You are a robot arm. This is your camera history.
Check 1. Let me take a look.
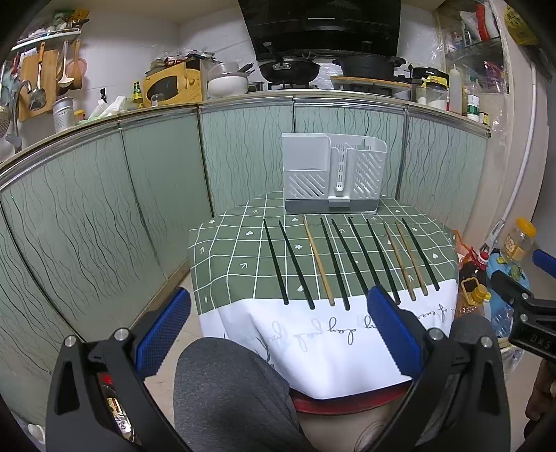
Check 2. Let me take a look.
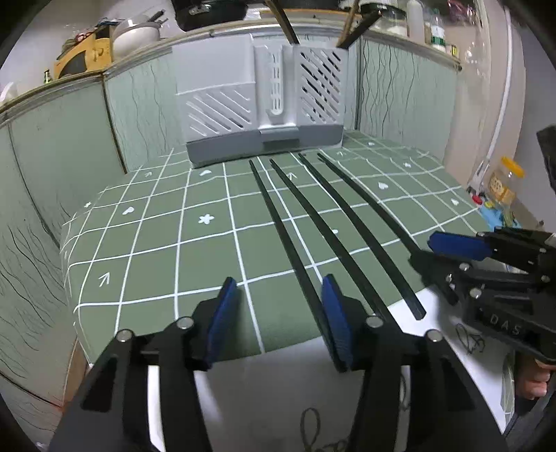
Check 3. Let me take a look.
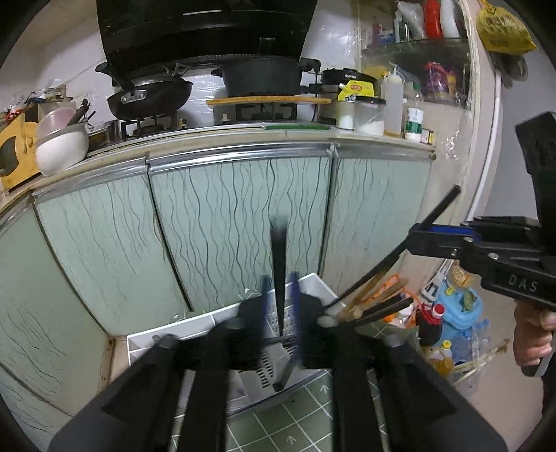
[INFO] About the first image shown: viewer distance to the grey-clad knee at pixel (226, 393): 174 mm
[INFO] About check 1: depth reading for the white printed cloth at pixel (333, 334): 242 mm
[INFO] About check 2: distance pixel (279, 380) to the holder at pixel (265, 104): 294 mm
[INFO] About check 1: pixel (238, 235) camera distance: 443 mm
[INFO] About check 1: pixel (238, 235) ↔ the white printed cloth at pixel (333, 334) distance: 282 mm
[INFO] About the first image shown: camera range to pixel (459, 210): 724 mm
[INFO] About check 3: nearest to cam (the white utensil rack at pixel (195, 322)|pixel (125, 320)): the white utensil rack at pixel (195, 322)
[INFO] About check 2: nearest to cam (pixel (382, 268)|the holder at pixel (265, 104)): pixel (382, 268)
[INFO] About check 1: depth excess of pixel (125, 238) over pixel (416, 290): 298 mm
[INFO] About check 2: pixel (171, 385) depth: 45 mm
